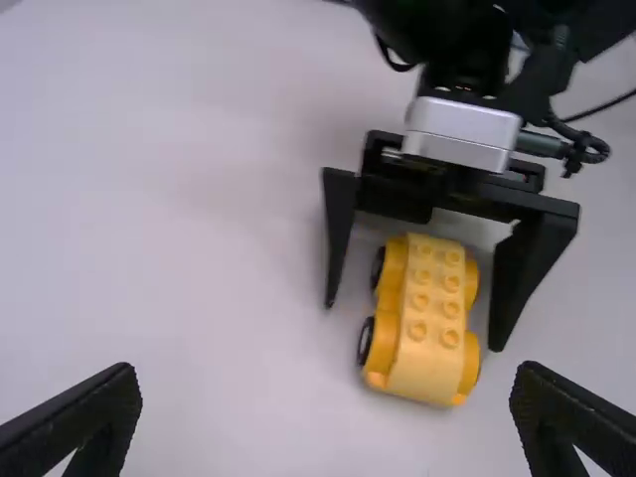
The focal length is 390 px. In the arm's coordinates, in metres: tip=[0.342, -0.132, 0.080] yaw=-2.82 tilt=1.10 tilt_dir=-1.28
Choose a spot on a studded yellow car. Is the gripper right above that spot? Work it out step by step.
Studded yellow car: at (428, 313)
Where the gripper would land: (312, 455)
Error right in the picture ≈ 0.057 m
Error up in the picture ≈ 0.059 m
Picture right, in the arm's axes = (cos(yaw), sin(yaw)) = (cos(-2.82), sin(-2.82)) = (-0.949, -0.316)
Picture up, in the arm's axes = (-sin(yaw), cos(yaw)) = (0.316, -0.949)
Move = error right · picture right + error up · picture up = 0.057 · (-0.949, -0.316) + 0.059 · (0.316, -0.949) = (-0.035, -0.074) m
Goal = tip + move = (0.342, -0.132) + (-0.035, -0.074) = (0.307, -0.206) m
Length of the move = √((-0.035)² + (-0.074)²) = 0.082 m
Lined up (within 0.02 m)? 0.082 ≥ 0.02, so no
